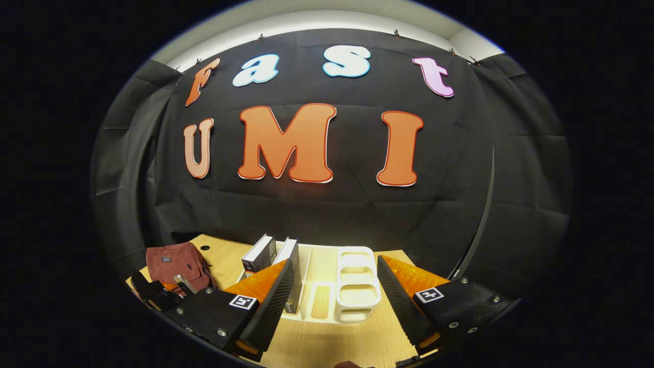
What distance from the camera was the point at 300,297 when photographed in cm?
40.1

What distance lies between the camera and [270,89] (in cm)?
50.1

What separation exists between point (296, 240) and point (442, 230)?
0.634 meters

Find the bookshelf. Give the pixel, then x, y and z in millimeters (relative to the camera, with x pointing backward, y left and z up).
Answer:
(357,286), at (-310, -68, -254)

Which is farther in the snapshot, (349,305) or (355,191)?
(355,191)

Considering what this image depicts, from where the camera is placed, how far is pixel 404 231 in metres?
0.624

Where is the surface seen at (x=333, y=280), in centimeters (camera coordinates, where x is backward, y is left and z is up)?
(-47.3, -2.0, -35.0)

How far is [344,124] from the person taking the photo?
0.491 m

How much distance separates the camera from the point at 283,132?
508 mm

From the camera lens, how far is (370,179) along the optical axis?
542 millimetres

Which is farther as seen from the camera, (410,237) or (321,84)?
(410,237)

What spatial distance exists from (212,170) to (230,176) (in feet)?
0.351

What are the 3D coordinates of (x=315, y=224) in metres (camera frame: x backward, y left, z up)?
(-0.625, 0.049, -0.160)

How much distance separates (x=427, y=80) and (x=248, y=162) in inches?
32.98

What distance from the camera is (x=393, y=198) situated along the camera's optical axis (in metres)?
0.564

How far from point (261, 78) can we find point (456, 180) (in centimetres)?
94.7

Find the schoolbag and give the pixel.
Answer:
(173, 263)

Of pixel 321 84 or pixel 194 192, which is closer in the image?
pixel 321 84

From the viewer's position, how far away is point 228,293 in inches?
2.66
